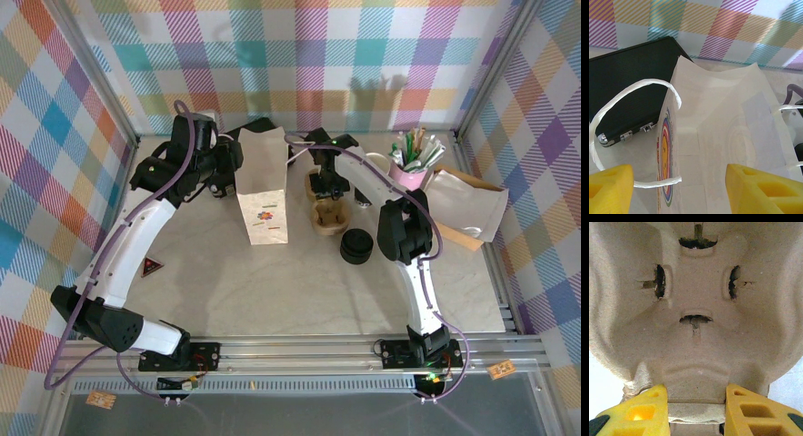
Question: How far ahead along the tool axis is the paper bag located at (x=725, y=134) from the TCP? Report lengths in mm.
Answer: 192 mm.

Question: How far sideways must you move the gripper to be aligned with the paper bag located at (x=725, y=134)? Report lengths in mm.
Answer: Right: 84 mm.

